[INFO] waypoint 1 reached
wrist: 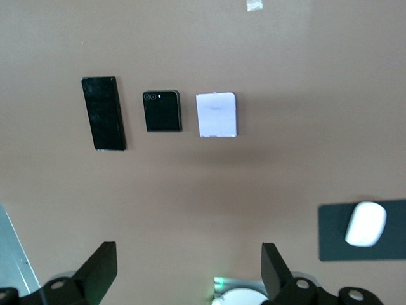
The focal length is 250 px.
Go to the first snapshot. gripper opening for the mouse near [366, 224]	0.068 metres.
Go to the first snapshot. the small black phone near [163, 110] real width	0.075 metres.
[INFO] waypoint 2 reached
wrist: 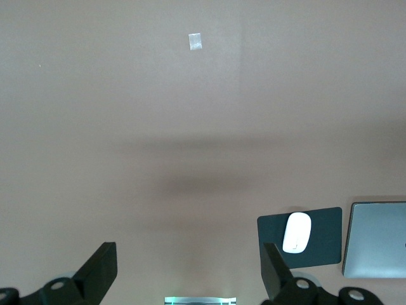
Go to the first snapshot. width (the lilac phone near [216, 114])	0.077 metres.
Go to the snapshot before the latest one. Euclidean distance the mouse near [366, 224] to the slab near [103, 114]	0.601 metres.
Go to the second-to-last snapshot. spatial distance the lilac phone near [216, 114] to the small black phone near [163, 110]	0.108 metres.
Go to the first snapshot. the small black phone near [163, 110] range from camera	0.494 metres.
